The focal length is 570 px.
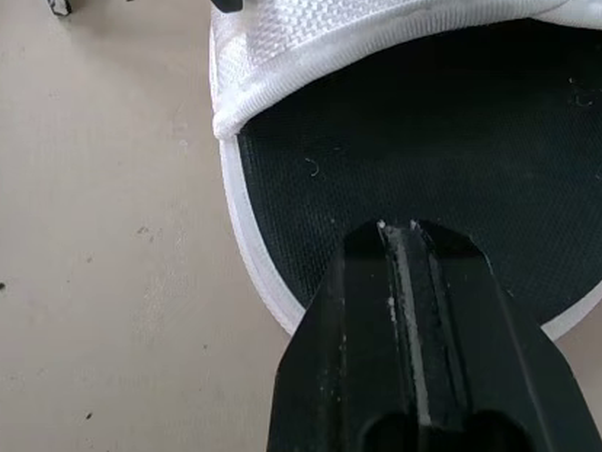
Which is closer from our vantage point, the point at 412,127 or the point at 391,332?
the point at 391,332

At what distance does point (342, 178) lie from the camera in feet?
0.337

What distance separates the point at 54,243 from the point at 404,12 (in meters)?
0.090

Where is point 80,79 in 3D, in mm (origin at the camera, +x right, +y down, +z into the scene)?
(-56, -38, 147)

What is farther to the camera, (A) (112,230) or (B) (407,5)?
(A) (112,230)

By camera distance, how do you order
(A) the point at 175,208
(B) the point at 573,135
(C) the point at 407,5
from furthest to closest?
(A) the point at 175,208, (B) the point at 573,135, (C) the point at 407,5

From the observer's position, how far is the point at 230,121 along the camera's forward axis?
100 millimetres

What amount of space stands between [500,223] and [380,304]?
0.047 meters

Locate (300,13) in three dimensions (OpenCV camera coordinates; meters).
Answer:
(0.000, -0.035, 0.092)

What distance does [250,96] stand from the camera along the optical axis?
95 mm

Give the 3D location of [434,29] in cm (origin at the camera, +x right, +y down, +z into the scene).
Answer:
(2.2, -3.2, 8.9)

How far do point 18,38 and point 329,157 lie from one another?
0.101m

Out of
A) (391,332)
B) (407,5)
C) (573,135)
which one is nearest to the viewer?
(391,332)

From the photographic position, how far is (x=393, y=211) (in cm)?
10.2

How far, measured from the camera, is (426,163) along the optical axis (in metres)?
0.105

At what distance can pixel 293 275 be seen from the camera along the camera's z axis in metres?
0.099

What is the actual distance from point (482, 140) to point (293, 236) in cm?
4.2

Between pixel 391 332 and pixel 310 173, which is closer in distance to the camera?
pixel 391 332

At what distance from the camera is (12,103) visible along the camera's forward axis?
14.5cm

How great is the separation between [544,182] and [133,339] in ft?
0.288

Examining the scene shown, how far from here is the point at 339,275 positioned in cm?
7.2

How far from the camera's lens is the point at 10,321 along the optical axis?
0.123m
